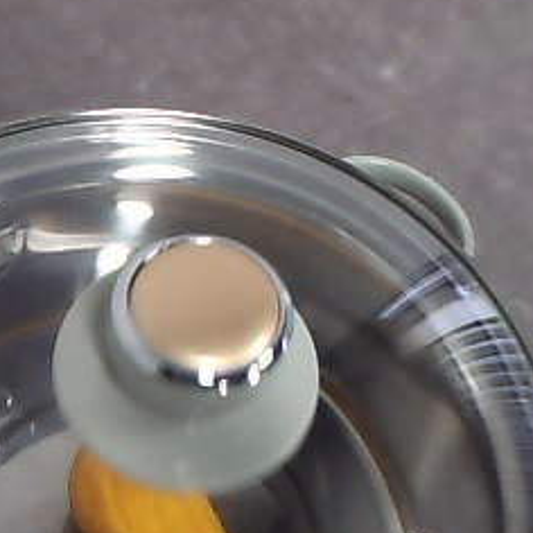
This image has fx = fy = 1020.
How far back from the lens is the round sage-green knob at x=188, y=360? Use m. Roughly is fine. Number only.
0.25

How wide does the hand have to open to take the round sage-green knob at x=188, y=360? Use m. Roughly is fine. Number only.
0.06

